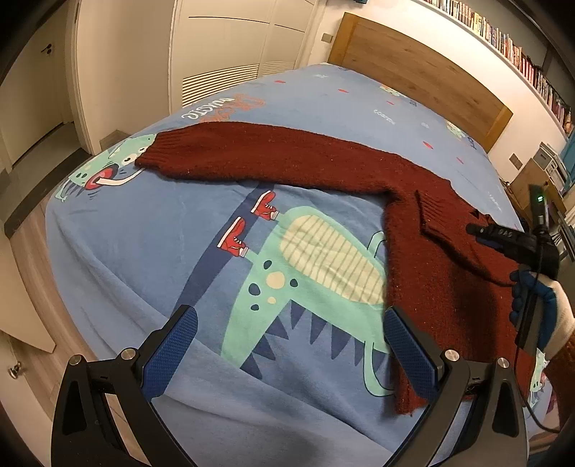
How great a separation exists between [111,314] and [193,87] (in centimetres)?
99.2

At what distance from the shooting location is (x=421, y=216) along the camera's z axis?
29.3 cm

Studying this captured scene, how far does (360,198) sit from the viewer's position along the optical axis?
30.7 cm

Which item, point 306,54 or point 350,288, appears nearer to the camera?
point 350,288

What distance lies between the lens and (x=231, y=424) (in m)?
0.13

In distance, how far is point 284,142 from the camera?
0.34 metres

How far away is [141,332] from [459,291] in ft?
1.28

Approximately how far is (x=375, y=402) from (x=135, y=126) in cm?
137.0

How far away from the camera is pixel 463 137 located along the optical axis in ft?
3.58

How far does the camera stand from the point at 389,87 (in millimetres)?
1219

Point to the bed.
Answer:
(143,251)

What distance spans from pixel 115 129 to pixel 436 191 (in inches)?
62.14

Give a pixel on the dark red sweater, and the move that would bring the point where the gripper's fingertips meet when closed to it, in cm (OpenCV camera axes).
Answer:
(431, 259), offset (19.7, -1.0, 12.8)

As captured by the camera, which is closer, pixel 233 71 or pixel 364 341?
pixel 364 341

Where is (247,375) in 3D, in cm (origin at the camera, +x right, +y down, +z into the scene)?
(-3.5, 11.4, 16.1)

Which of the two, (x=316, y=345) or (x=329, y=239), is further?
(x=329, y=239)

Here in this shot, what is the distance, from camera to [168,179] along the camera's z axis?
0.878 feet

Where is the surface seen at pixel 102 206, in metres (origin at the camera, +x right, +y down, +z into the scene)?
(-0.255, -0.048, 0.219)

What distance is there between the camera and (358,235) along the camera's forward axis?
10.56 inches
